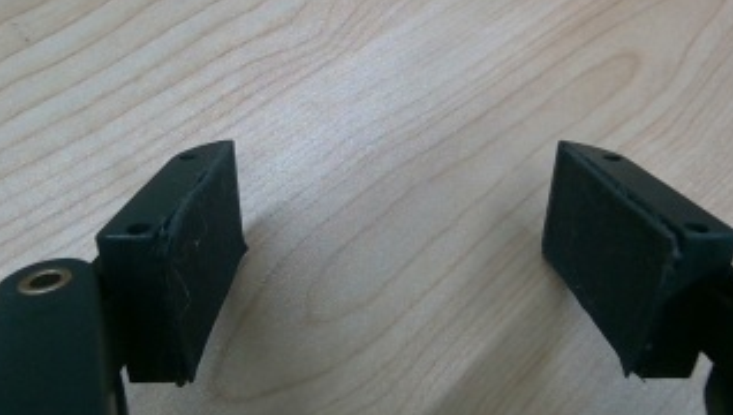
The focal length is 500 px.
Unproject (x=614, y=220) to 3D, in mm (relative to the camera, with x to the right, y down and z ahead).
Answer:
(38, 2, 77)

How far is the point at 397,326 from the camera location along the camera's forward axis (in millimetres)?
98

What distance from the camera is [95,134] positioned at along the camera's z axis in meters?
0.113

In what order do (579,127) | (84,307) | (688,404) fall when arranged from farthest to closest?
(579,127) → (688,404) → (84,307)

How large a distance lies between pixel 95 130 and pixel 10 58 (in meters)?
0.032

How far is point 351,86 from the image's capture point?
0.121m

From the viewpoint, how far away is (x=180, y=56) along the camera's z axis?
122mm

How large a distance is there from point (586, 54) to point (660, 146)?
30 mm

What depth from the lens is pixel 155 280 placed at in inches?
2.63

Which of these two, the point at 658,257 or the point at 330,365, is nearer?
the point at 658,257

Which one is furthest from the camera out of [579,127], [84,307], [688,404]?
[579,127]

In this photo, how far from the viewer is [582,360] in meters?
0.097

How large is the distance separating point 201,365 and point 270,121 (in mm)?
55

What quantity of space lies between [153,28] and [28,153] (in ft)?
0.139

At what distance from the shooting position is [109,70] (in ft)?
0.393

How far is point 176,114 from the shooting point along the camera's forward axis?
4.56 inches

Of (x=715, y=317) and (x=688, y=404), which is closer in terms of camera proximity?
(x=715, y=317)

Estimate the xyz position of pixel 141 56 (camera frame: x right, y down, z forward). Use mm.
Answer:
(-56, -37, 122)

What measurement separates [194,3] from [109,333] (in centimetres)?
9.7

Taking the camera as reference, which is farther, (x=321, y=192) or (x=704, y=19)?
(x=704, y=19)

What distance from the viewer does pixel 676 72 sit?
12.6cm

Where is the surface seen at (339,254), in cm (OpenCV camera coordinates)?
(-0.5, 1.0, 10.4)
